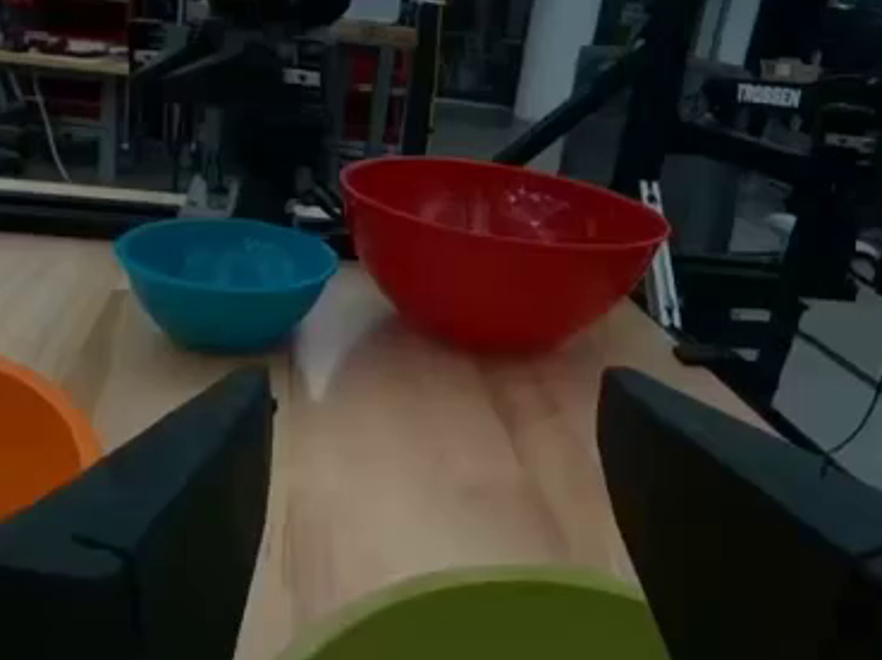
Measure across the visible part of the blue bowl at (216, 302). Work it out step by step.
Real size ≈ 12.1 cm
Opposite edges: (132, 285), (323, 285)
Size in the image = 323 - 132 = 191 px
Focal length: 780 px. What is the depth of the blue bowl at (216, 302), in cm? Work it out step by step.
Depth = focal length × real size / size in the image = 780 × 12.1 / 191 = 49.4 cm
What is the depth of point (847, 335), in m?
3.317
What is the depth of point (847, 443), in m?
2.424
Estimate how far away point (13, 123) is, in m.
3.420
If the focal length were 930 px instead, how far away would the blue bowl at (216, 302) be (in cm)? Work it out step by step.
Depth = focal length × real size / size in the image = 930 × 12.1 / 191 = 58.9 cm
